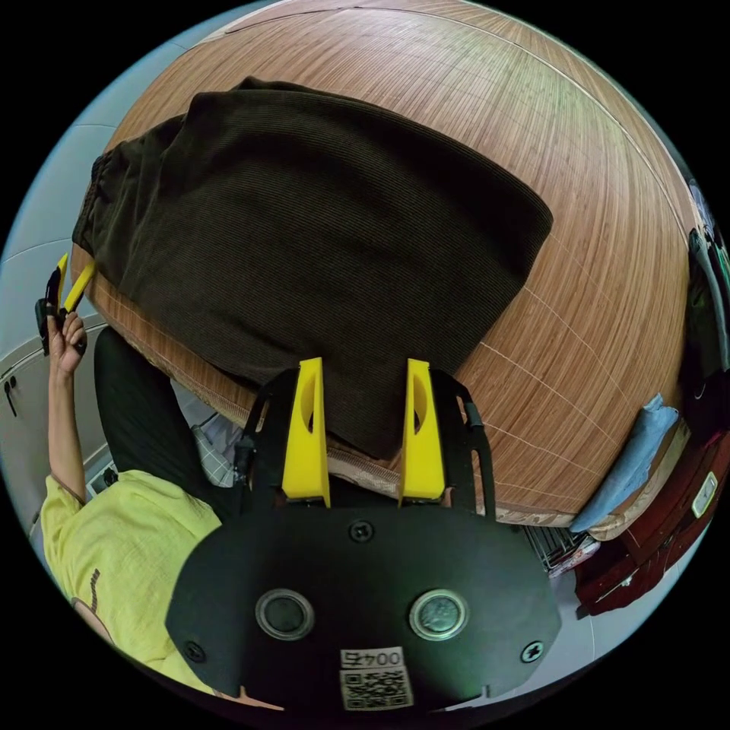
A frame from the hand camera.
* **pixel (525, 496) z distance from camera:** 283 mm
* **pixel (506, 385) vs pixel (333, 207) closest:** Pixel (333, 207)
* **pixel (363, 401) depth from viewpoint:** 216 mm
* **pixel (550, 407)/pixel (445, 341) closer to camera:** Pixel (445, 341)
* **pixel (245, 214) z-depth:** 153 mm
